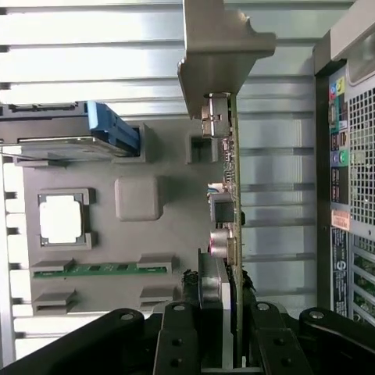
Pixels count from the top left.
how far away is the spot at pixel 255,285 from the camera in this shot
A. 653 millimetres
B. 1239 millimetres
C. 182 millimetres
D. 345 millimetres
D
How far off is the spot at pixel 97,45 from whoever took this picture?
A. 190 millimetres
B. 341 millimetres
C. 612 millimetres
B
How much more distant than the spot at pixel 333,51 is the spot at pixel 113,208?
A. 38 millimetres
B. 64 millimetres
B
Give me the depth of the spot at pixel 326,92.
A. 144 millimetres
B. 317 millimetres
B
The spot at pixel 92,211 — depth?
A. 526 millimetres
B. 341 millimetres
B
camera to the spot at pixel 339,154 distance pls
A. 300 millimetres
B. 193 millimetres
A
